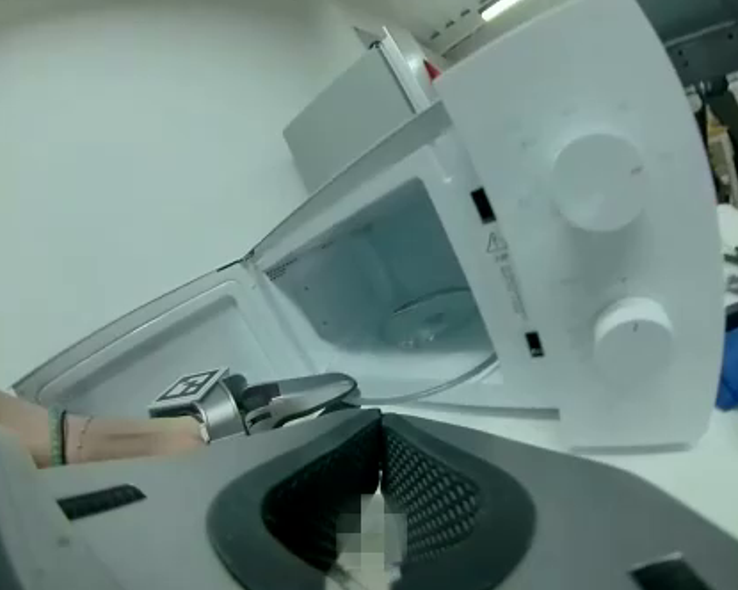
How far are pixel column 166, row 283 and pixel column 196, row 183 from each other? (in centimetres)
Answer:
36.8 centimetres.
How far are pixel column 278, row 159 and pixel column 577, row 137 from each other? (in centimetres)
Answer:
119.4 centimetres.
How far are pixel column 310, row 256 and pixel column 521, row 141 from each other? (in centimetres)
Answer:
37.6 centimetres.
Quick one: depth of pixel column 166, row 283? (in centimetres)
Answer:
73.9 centimetres.
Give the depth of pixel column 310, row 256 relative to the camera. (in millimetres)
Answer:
435 millimetres.
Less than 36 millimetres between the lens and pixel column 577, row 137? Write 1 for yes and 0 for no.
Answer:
0
